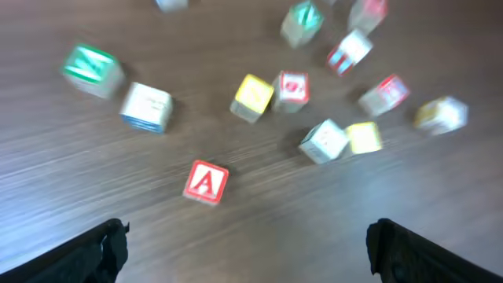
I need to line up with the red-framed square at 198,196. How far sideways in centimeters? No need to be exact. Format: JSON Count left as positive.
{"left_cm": 5}
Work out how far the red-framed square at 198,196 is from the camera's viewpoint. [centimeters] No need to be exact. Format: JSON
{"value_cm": 24}
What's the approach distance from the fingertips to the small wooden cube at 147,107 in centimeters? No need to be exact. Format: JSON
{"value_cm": 16}
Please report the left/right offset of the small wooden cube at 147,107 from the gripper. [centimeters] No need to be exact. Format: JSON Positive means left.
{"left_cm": 10}
